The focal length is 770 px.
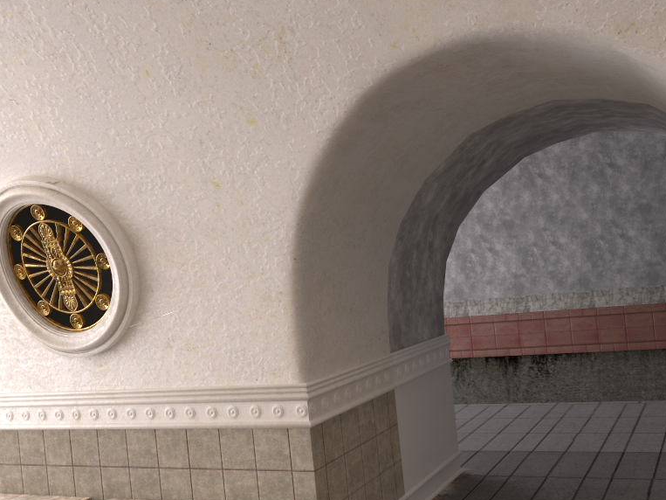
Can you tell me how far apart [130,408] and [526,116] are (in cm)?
337

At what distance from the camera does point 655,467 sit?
6264 millimetres

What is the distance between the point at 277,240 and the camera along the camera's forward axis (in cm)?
443

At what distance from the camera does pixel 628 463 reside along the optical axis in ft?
21.2

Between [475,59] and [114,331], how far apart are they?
2.85 meters

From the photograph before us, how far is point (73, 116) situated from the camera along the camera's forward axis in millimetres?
4545

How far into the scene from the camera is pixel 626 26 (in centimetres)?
325

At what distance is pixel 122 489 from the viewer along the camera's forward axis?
17.0 feet

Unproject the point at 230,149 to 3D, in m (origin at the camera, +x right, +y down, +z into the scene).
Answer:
(-0.56, -0.55, 4.30)

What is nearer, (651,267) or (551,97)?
(551,97)

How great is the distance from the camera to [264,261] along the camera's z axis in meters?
4.51

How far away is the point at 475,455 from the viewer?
23.9 feet

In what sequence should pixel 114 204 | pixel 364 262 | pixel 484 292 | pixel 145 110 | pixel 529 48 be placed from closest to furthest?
1. pixel 529 48
2. pixel 145 110
3. pixel 114 204
4. pixel 364 262
5. pixel 484 292

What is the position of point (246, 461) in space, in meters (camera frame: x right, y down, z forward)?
(-0.53, 1.29, 4.72)

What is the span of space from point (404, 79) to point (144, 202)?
1.80 meters

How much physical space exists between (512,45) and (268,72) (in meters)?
1.21

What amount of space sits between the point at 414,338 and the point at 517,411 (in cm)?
366

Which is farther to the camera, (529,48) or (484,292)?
(484,292)

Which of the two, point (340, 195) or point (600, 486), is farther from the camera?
point (600, 486)

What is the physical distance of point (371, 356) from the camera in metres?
5.38

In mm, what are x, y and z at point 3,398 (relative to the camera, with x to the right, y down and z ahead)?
(-2379, 1069, 5650)

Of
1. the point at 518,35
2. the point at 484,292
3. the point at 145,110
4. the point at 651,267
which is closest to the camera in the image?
the point at 518,35

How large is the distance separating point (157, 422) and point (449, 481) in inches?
106
